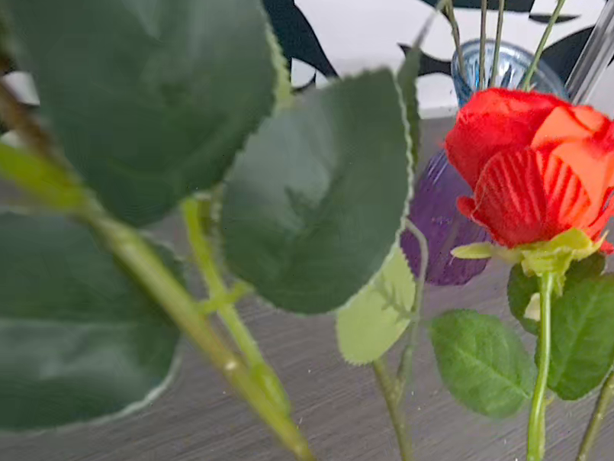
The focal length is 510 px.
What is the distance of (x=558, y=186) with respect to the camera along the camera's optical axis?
151 millimetres

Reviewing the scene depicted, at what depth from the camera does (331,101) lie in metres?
0.09

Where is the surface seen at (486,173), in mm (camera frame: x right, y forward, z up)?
(64, 175, 19)

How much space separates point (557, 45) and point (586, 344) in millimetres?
686

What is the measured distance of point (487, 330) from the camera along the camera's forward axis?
7.61 inches

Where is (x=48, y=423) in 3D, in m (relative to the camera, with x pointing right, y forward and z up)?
(-0.033, 0.084, -0.024)

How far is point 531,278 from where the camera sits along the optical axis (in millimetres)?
185

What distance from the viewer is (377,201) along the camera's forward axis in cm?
8.9

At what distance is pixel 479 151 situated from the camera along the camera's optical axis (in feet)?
0.59

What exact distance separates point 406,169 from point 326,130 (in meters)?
0.01

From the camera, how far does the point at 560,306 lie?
0.569ft

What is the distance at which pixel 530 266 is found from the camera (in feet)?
0.57

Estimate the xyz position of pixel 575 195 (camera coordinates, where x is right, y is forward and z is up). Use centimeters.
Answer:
(8.6, 15.0, 1.1)

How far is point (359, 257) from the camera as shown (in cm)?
9.2
